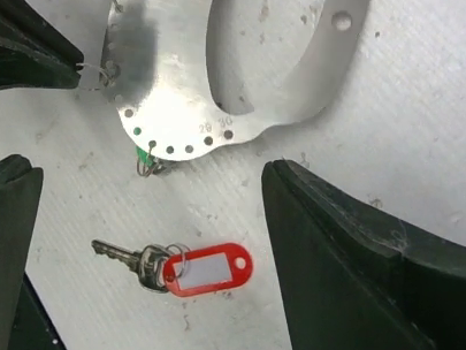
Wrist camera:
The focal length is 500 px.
Someone wants to drag the red-tagged key near (218, 271) to the silver key near (143, 261). Do they drag it right or left in the picture?
(A) right
(B) left
B
Looking at this image, is the red-tagged key near (218, 271) too wide for a gripper whose fingers open to 50 mm?
(A) No
(B) Yes
A
